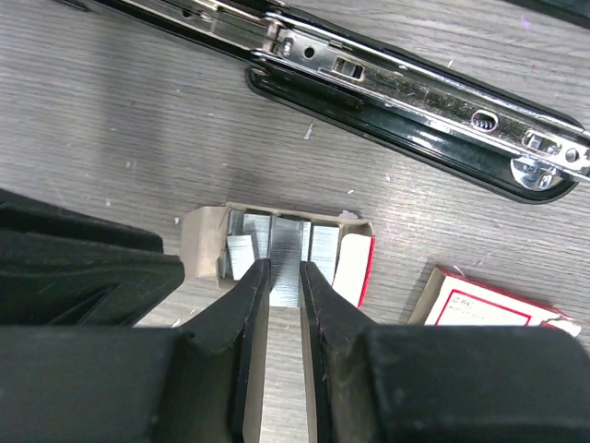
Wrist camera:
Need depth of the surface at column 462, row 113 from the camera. The surface at column 462, row 113 sits about 136 millimetres away.
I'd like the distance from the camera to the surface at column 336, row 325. The depth is 82 millimetres.
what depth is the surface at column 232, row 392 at Estimated at 56 millimetres.
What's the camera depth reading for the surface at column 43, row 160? Close to 172 millimetres.
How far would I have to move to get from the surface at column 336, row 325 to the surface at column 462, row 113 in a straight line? About 101 millimetres.
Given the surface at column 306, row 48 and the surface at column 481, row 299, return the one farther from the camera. The surface at column 481, row 299 is deeper.
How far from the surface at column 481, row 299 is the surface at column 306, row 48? Roughly 137 millimetres in a straight line.
